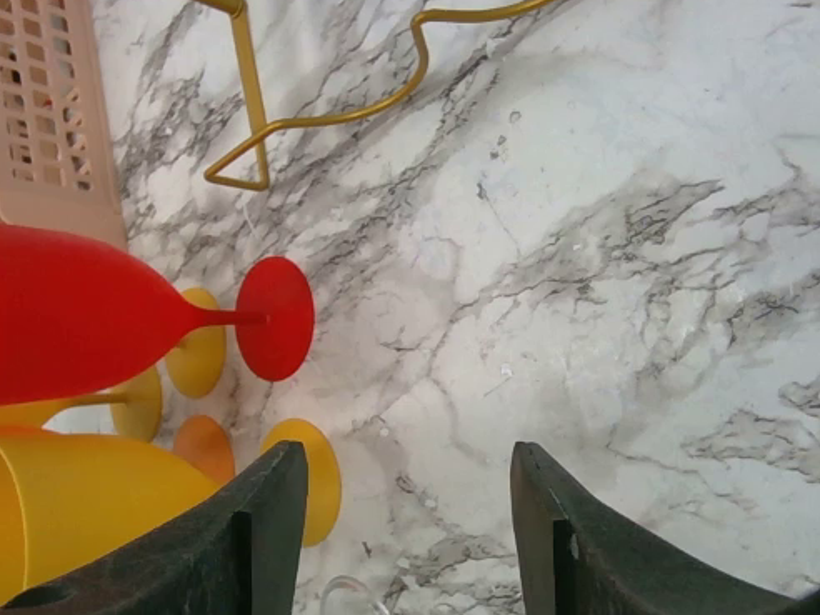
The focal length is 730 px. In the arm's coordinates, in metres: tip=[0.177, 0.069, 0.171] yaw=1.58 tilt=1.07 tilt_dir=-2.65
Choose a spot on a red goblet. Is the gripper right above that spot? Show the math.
Red goblet: at (57, 315)
Spot straight below the gripper: (705, 421)
Error right in the picture: about -0.220 m
Error up in the picture: about 0.046 m
Picture right, in the arm's axes = (cos(yaw), sin(yaw)) = (cos(1.58), sin(1.58)) = (-0.009, 1.000)
Picture up, in the arm's axes = (-sin(yaw), cos(yaw)) = (-1.000, -0.009)
Move = error right * picture right + error up * picture up = -0.220 * (-0.009, 1.000) + 0.046 * (-1.000, -0.009) = (-0.044, -0.220) m
New position = tip + move = (0.177, 0.069) + (-0.044, -0.220) = (0.133, -0.151) m
Length of the move = sqrt((-0.044)^2 + (-0.220)^2) = 0.224 m
Lined up (within 0.02 m)? 0.224 >= 0.02, so no
